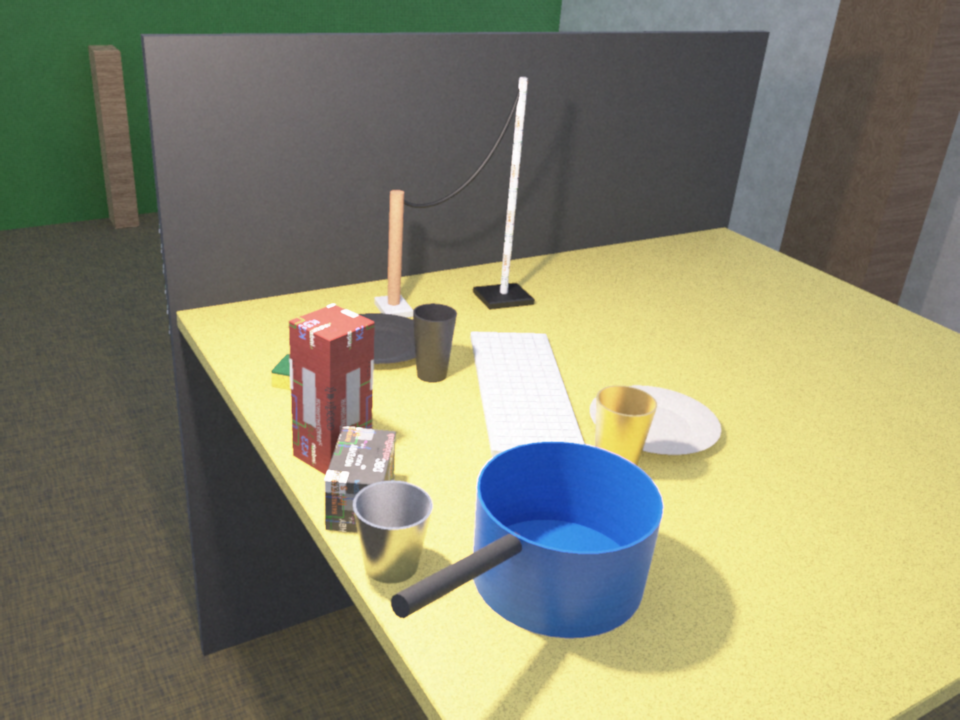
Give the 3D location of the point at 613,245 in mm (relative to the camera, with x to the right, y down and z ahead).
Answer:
(298, -256, 1987)

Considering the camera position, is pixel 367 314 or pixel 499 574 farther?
pixel 367 314

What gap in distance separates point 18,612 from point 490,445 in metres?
1.354

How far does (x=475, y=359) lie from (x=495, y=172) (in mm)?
480

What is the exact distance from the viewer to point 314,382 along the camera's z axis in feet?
3.575

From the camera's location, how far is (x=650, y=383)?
1.426 m

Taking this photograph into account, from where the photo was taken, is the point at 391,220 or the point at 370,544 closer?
the point at 370,544

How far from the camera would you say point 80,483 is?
2394 mm

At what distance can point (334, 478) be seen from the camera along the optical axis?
1.016m

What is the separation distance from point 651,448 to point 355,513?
0.471 m

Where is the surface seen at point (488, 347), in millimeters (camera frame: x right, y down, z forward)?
(14, -21, 1459)

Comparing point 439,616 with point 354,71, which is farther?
point 354,71

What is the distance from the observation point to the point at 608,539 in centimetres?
106.3

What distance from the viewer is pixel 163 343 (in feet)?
10.266

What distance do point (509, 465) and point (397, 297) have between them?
0.622 meters

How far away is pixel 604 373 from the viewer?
1.445 meters

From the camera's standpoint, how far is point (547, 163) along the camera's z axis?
70.80 inches

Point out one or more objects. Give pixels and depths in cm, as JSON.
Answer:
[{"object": "cup", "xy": [433, 340], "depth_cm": 133.3}, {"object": "pot", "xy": [558, 515], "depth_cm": 108.5}]
